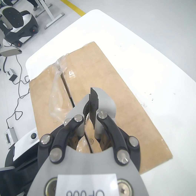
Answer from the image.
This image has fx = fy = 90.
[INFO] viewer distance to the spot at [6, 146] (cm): 105.5
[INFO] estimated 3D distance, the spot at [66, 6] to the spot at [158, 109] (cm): 247.9
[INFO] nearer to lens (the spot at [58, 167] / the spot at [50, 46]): spot at [58, 167]
